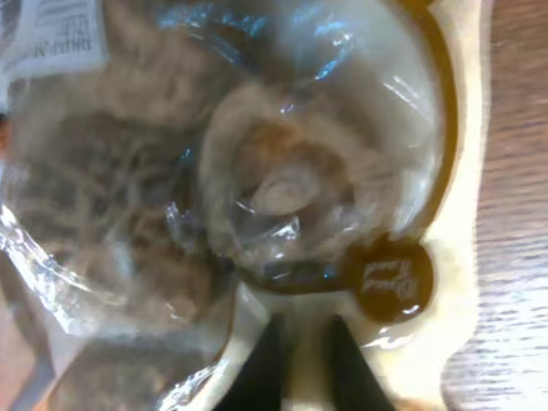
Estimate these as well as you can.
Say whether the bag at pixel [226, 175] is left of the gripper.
Yep.

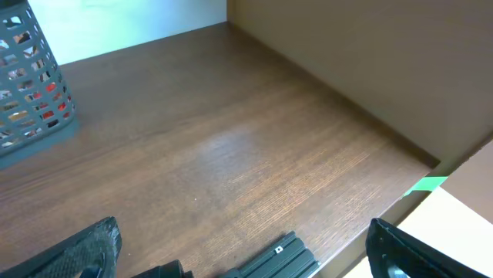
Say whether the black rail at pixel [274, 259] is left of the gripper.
Nope.

